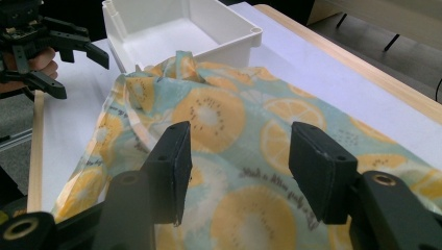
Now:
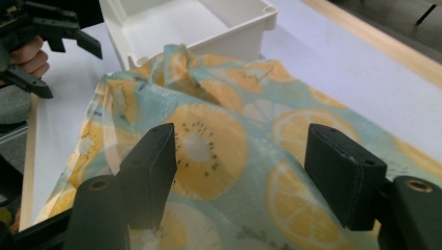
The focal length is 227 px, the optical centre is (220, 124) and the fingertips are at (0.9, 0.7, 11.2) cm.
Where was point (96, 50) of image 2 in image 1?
[104, 61]
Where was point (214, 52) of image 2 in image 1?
[211, 61]
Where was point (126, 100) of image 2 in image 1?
[144, 91]
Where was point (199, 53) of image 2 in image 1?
[199, 61]
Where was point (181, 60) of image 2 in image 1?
[190, 62]
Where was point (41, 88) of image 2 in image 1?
[58, 89]
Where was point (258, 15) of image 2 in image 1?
[246, 34]
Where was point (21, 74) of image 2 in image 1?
[41, 76]
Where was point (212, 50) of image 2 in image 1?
[207, 61]
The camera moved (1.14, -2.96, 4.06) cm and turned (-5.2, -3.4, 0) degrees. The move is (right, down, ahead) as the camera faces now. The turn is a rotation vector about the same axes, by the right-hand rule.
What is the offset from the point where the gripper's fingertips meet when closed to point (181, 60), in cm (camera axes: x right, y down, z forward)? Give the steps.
Same point in image 1: (190, 62)
Lens distortion: small
Corrected for the turn = (190, 62) rotated by (5.2, 3.4, 0) degrees = (203, 40)
Disparity in x = 203 - 181 = 22 px
Pixels from centre = 203 - 220 = -17 px
Depth = (focal length * move right - pixels from centre * move ahead) / disparity = (227 * 1.14 - (-17) * 4.06) / 22 = (258.78 - (-69.02)) / 22 = 327.8 / 22 = 14.9 cm
Right of the camera = (x - centre x) * depth / focal length = (181 - 220) * 14.9 / 227 = -2.6 cm
Down from the camera = (y - centre y) * depth / focal length = (60 - 124) * 14.9 / 227 = -4.2 cm
From the fingertips = (right, down, depth) - fingertips = (-2.6, -4.2, 14.9) - (0.9, 0.7, 11.2) = (-3.5, -4.9, 3.7) cm
If I closed now, would that point be between the fingertips? no
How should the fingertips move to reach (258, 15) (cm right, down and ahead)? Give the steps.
Same point in image 1: (246, 34)
Lens distortion: small
Corrected for the turn = (246, 34) rotated by (5.2, 3.4, 0) degrees = (261, 8)
Disparity in y = 8 - 15 = -7 px, too small to triangulate
Depth by eye ~ 32.0 cm
Right of the camera ~ 5.3 cm
Down from the camera ~ -15.6 cm
From the fingertips = (right, down, depth) - fingertips = (5.3, -15.6, 32.0) - (0.9, 0.7, 11.2) = (4.4, -16.3, 20.8) cm
If I closed now, would that point be between the fingertips? no
